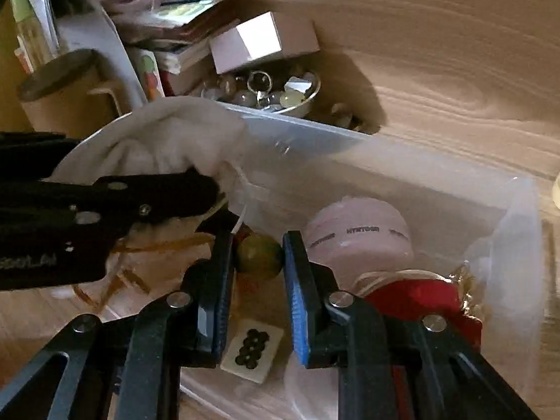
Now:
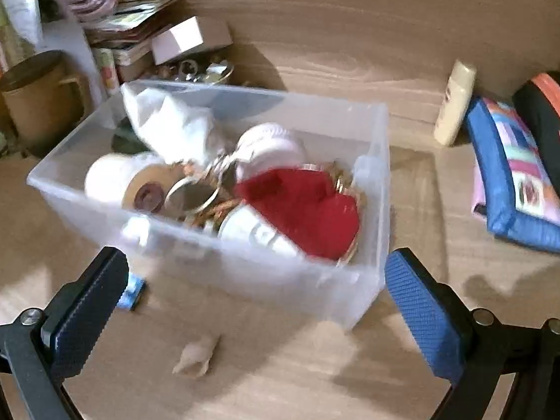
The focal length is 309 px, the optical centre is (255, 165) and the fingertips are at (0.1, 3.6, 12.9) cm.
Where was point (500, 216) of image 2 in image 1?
out of view
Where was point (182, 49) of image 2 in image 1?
[252, 56]
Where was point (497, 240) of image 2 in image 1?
out of view
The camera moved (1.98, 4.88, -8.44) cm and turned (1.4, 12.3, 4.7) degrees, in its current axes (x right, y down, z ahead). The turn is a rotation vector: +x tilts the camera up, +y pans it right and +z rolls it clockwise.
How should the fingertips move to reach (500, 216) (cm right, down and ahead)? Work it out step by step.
In image 1: out of view, so can't triangulate
Depth ≈ 17.9 cm
Right of the camera ≈ 18.8 cm
Down from the camera ≈ 3.9 cm
Offset = (right, down, depth) - fingertips = (18.8, 3.9, 17.9) - (0.1, 3.6, 12.9) = (18.7, 0.3, 5.0) cm
If I closed now, would that point be between the fingertips? no
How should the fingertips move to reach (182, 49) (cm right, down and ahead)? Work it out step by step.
In image 1: (252, 56)
Lens distortion: too large to triangulate
Depth ≈ 31.9 cm
Right of the camera ≈ -8.1 cm
Down from the camera ≈ -12.8 cm
Offset = (right, down, depth) - fingertips = (-8.1, -12.8, 31.9) - (0.1, 3.6, 12.9) = (-8.2, -16.4, 19.0) cm
If I closed now, would that point be between the fingertips? no
